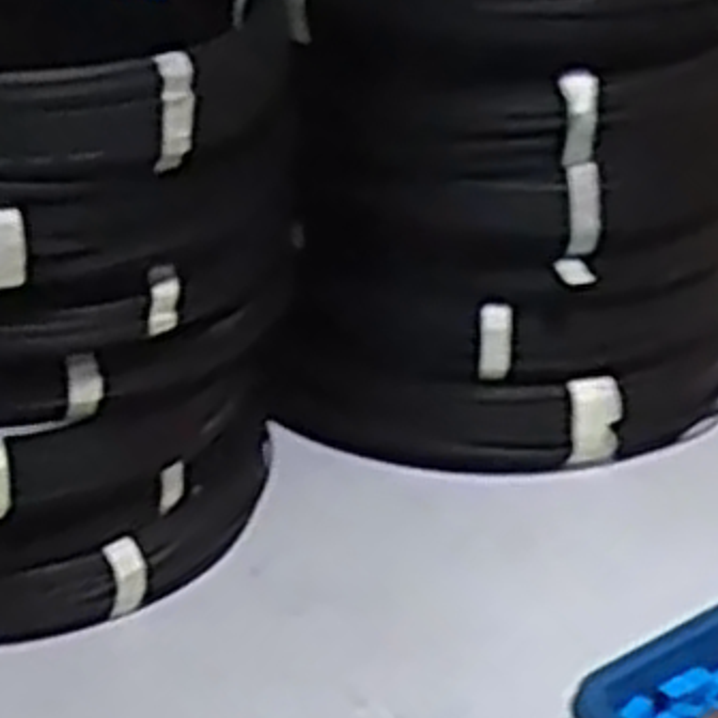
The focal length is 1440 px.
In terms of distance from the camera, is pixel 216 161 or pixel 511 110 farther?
pixel 511 110

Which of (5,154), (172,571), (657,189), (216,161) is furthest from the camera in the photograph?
(657,189)

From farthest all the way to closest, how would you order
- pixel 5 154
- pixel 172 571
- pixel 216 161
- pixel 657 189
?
pixel 657 189
pixel 172 571
pixel 216 161
pixel 5 154

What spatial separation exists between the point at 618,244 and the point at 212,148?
259 mm

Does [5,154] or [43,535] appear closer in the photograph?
[5,154]

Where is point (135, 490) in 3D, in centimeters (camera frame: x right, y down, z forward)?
(-9.8, 5.8, 62.2)

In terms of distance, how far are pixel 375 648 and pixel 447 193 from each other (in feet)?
0.747

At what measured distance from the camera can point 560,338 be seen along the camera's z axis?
0.756 m

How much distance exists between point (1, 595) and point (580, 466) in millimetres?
323

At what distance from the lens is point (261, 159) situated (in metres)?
0.587

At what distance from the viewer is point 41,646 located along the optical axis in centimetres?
63.0

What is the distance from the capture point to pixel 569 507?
0.750 meters

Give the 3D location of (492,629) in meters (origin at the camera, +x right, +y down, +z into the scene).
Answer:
(0.061, 0.124, 0.660)

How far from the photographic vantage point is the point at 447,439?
780 millimetres

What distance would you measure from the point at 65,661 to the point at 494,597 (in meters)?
0.204

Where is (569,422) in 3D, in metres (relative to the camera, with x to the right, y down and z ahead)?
(0.110, 0.034, 0.770)

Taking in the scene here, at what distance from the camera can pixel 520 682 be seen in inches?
24.75

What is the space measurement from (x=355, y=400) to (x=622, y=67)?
0.711ft

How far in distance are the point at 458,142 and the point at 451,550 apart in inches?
7.82

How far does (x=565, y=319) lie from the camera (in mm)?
752

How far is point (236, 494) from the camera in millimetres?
693

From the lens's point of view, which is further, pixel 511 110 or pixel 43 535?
pixel 511 110

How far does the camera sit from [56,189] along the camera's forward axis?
1.702 ft
